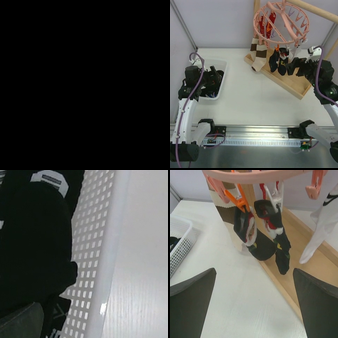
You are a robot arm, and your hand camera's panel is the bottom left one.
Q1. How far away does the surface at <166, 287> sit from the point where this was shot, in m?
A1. I'd say 0.376 meters.

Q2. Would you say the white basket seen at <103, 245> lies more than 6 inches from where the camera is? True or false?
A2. True

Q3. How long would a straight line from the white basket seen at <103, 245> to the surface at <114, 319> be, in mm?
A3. Roughly 136 millimeters in a straight line.

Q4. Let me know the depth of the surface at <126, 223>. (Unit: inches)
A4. 14.8 inches.

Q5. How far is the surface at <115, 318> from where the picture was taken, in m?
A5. Its depth is about 0.357 meters.

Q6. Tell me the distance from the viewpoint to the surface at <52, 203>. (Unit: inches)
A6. The depth is 12.4 inches.

